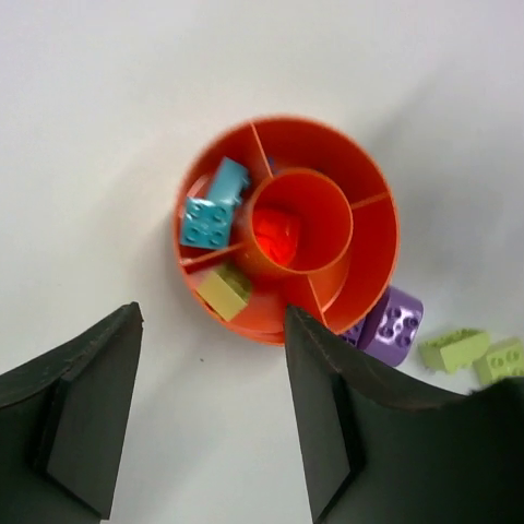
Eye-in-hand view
If someone looked at this image through the back of the sheet, on which side of the yellow-green brick at x=505, y=359 would they see the teal lego at x=207, y=221, right or left?
a. right
b. left

a.

Which should a helper touch first if told to work through the objects from right to left in this photo, the purple lego at x=392, y=322 or the yellow-green brick at x=505, y=359?
a. the purple lego
b. the yellow-green brick

b.

Counting items across the picture from one side, which side, right or left, should you count from for the purple lego at x=392, y=322 to be counted after the teal lego at x=207, y=221?
a. right
b. left

b.

